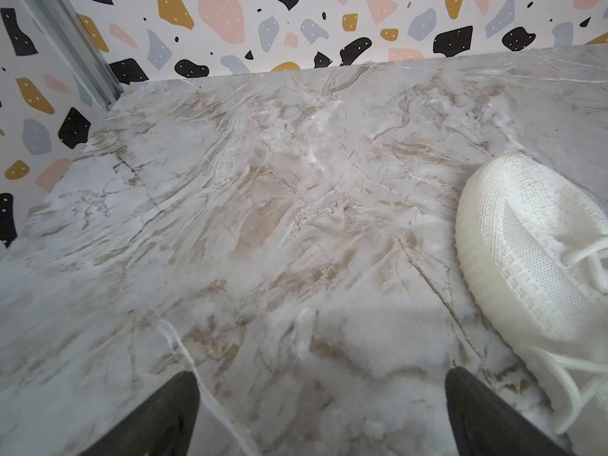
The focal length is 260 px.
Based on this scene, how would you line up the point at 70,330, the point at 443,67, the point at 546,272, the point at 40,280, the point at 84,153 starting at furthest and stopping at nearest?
the point at 443,67 > the point at 84,153 > the point at 40,280 > the point at 70,330 > the point at 546,272

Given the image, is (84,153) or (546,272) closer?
(546,272)

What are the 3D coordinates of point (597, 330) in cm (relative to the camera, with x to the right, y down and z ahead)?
(13.4, 4.3, 10.6)

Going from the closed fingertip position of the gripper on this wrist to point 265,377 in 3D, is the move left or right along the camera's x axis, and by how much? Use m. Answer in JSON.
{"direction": "left", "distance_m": 0.028}

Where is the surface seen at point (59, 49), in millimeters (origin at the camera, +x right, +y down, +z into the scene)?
(-319, -219, 365)

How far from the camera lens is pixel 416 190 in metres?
0.219

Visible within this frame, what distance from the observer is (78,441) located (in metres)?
0.140

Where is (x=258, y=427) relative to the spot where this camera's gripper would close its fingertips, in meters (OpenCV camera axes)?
(-0.030, 0.045, 0.041)

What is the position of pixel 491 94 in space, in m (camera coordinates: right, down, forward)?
(0.226, -0.150, 0.298)

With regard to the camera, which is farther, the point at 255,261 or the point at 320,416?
the point at 255,261

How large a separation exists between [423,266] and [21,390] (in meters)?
0.262

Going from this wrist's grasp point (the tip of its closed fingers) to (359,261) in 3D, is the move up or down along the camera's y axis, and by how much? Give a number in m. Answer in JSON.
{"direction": "up", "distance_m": 0.030}

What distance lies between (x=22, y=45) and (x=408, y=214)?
1.502 ft

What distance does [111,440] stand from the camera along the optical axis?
2.61 inches

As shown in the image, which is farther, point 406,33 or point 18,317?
point 406,33

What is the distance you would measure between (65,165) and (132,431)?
1.241ft

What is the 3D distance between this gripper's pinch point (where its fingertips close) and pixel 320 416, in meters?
0.057

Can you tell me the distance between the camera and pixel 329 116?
0.984ft

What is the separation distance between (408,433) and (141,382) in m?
0.152

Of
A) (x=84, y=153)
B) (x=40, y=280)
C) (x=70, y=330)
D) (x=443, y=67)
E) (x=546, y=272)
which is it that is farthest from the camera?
(x=443, y=67)

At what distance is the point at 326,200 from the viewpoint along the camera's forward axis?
0.223 m

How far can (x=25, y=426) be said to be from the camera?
14.7 cm

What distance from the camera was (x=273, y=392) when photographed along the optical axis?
143 mm

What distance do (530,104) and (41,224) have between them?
19.92 inches

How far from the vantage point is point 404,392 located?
0.443 feet

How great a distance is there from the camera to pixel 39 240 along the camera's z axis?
22.8 cm

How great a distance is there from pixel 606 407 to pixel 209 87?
0.447 metres
